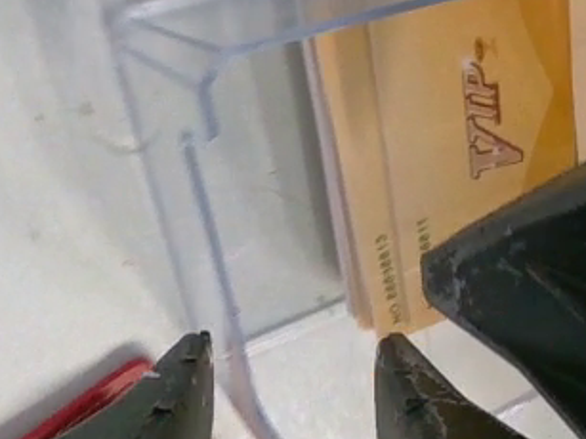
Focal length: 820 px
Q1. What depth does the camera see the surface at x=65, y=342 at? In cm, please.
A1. Looks like 19.7 centimeters.

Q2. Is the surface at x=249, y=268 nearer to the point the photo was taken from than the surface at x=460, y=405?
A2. no

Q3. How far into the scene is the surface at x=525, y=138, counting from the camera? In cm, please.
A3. Around 20.1 centimeters.

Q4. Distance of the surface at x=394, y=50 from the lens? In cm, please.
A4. I'd estimate 17.9 centimeters.

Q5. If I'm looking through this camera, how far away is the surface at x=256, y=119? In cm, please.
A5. Roughly 20.1 centimeters from the viewpoint.

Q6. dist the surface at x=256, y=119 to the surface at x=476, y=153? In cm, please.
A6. 5.3 centimeters

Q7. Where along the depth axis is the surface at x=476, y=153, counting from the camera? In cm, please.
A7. Somewhere near 19.6 centimeters.

